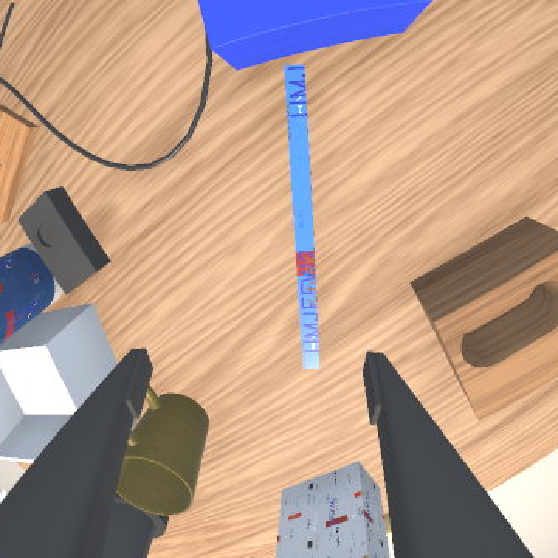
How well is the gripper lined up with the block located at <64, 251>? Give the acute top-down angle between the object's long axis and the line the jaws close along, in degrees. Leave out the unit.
58

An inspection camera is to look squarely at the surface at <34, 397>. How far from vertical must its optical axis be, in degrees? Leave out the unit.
0

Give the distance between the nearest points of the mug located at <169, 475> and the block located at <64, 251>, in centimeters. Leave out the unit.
8

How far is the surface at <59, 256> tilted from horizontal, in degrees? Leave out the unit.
0

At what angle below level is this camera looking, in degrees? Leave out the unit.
69

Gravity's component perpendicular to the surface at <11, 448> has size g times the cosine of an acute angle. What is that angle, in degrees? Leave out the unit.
89

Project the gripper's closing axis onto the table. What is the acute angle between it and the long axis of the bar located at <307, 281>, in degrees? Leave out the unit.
86

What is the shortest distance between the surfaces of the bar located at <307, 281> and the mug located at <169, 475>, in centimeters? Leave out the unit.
10

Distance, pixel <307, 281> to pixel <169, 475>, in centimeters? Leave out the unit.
21

